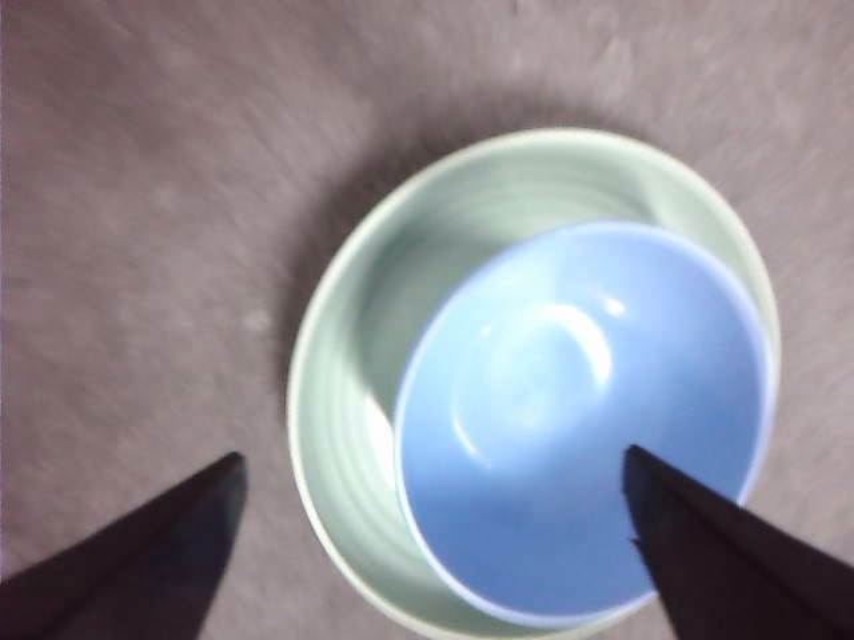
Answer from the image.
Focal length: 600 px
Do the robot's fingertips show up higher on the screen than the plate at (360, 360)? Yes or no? no
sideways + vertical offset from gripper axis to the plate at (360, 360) left by 3.1 centimetres / down by 2.7 centimetres
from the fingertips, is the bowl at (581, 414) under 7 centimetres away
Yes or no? no
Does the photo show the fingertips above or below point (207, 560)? above
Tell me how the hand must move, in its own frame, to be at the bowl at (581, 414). right by 6.0 centimetres / down by 5.6 centimetres / forward by 12.1 centimetres
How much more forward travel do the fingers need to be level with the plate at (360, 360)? about 11.1 centimetres
